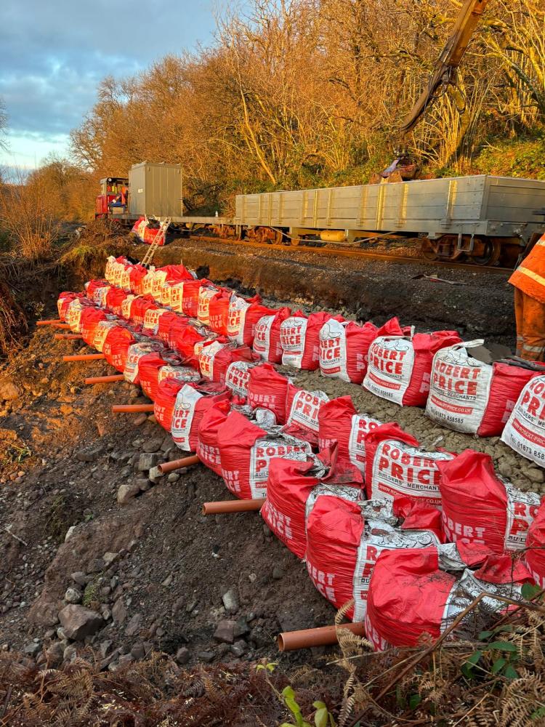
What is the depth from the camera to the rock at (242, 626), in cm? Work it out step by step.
Opposite edges: (242, 617), (242, 638)
Actual size across the line of sight: about 12.4 cm
Size in the image = 638 - 617 = 21 px
Focal length: about 490 px
Distance = focal length * actual size / size in the image = 490 * 12.4 / 21 = 289.3 cm
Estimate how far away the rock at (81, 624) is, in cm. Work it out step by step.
Opposite edges: (59, 622), (104, 622)
Actual size across the line of sight: about 30.3 cm
Size in the image = 104 - 59 = 45 px
Distance = focal length * actual size / size in the image = 490 * 30.3 / 45 = 329.9 cm
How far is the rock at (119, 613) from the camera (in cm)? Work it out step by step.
Opposite edges: (120, 597), (120, 626)
Actual size across the line of sight: about 20.2 cm
Size in the image = 626 - 597 = 29 px
Distance = focal length * actual size / size in the image = 490 * 20.2 / 29 = 341.3 cm
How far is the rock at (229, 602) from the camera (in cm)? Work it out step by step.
Opposite edges: (230, 589), (230, 612)
Actual size across the line of sight: about 14.9 cm
Size in the image = 612 - 589 = 23 px
Distance = focal length * actual size / size in the image = 490 * 14.9 / 23 = 317.4 cm
